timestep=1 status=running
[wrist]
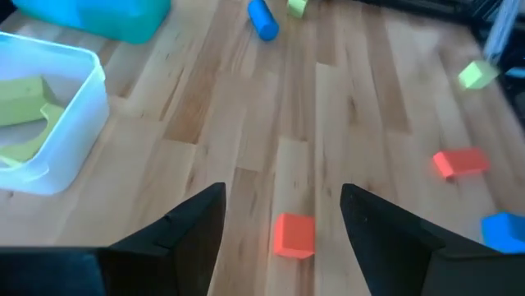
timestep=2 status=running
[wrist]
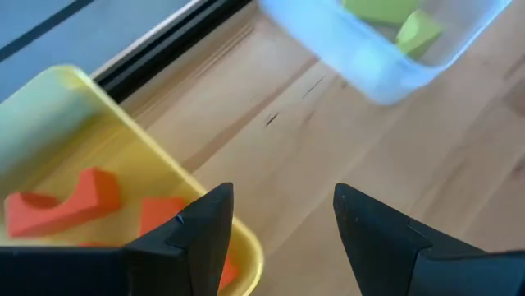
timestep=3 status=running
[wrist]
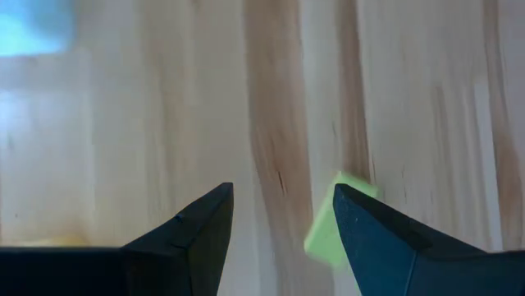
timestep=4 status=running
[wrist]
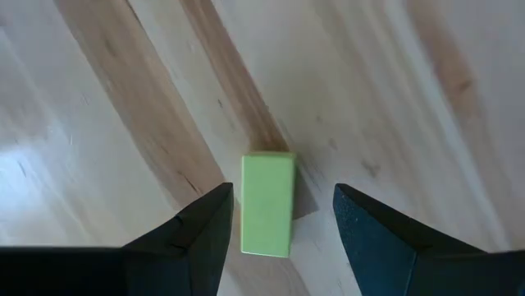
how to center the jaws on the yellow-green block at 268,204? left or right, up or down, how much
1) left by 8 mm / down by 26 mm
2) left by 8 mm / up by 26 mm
1
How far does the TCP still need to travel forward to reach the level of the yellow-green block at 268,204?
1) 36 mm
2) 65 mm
1
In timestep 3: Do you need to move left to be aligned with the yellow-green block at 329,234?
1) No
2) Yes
1
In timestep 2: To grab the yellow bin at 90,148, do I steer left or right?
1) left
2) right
1
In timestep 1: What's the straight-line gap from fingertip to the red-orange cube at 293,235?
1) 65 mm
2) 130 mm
2
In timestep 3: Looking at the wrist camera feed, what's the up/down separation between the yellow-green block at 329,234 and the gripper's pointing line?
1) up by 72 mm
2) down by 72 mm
2
